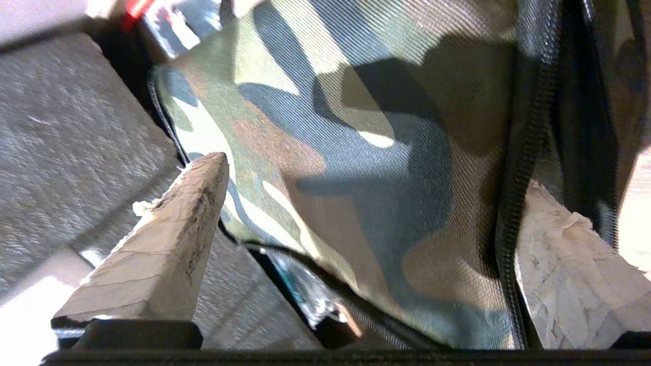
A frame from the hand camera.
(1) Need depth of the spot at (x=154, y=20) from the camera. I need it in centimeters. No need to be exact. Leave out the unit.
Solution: 53
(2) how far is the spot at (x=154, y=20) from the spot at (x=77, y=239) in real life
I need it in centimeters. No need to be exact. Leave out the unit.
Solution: 37
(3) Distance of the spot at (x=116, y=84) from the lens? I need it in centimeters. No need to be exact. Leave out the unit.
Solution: 53
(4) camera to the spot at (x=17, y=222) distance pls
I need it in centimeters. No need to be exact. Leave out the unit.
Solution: 44
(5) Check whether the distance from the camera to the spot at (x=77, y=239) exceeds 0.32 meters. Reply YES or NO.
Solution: YES
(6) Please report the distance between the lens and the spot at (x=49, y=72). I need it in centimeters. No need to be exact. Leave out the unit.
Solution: 46
